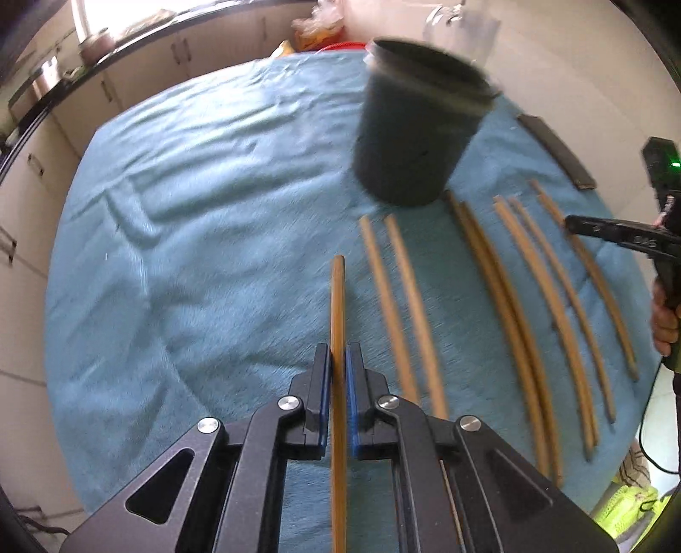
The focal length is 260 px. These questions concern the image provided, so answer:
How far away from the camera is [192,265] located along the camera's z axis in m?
0.149

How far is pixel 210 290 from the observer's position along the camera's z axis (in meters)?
0.143

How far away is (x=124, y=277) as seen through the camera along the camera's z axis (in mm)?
141

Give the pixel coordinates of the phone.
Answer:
(556, 151)

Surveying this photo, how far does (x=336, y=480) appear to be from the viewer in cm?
9.6

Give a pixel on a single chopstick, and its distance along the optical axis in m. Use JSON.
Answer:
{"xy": [337, 340], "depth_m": 0.125}

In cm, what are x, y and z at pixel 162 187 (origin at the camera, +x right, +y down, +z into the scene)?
(-15.0, -8.2, 17.5)

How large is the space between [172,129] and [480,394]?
1.220 feet

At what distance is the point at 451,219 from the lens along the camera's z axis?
7.02 inches

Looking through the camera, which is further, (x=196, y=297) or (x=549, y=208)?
(x=549, y=208)

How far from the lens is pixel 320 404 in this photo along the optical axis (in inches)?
3.06

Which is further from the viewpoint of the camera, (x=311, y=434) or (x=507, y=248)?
(x=507, y=248)

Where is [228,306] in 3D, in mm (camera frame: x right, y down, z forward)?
(-63, 13, 140)

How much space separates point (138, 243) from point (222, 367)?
0.386 feet

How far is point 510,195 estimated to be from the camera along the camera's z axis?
200 mm

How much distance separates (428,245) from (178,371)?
0.573ft

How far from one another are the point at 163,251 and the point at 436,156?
188mm

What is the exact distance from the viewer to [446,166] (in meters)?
0.146

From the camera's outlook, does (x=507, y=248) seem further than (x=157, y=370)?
Yes
